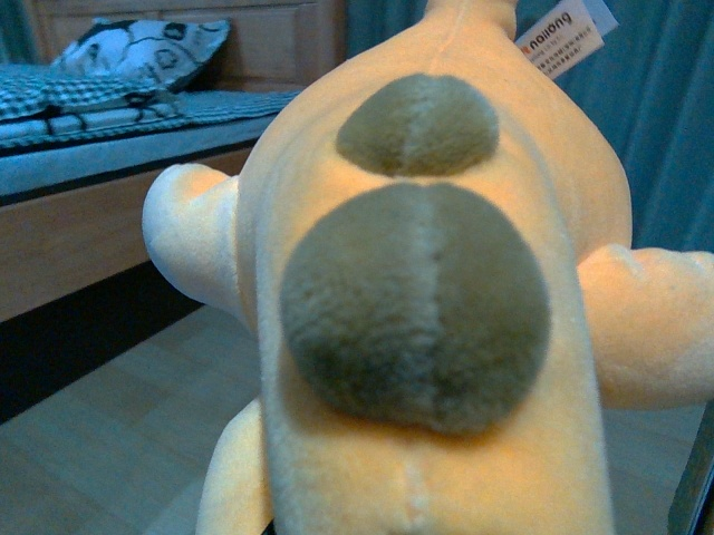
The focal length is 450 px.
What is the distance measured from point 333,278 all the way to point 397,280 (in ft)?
0.033

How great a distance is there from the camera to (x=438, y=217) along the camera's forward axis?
6.8 cm

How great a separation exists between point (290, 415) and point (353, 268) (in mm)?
28

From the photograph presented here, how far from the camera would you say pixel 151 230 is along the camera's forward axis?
0.138 metres

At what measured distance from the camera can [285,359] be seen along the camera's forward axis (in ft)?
0.252

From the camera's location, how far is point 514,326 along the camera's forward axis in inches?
2.66

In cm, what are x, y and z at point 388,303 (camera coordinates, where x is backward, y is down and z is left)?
(-6.4, 0.4, -0.5)

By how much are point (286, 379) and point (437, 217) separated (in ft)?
0.122

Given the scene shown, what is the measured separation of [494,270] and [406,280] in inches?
0.58

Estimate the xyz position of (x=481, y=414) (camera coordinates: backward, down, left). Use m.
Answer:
(-0.066, 0.021, -0.018)

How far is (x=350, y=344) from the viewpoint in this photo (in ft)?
0.211

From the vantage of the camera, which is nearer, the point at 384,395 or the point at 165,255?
the point at 384,395

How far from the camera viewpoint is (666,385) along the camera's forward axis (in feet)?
0.318

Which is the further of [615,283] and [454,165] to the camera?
[615,283]

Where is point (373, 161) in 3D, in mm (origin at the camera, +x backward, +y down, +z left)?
(-75, -19, -3)

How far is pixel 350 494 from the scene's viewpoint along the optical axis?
67 millimetres

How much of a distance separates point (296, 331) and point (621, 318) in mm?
73

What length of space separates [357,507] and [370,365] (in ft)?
0.072

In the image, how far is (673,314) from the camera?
0.096m

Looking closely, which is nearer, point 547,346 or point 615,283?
point 547,346

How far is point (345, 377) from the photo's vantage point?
0.215ft
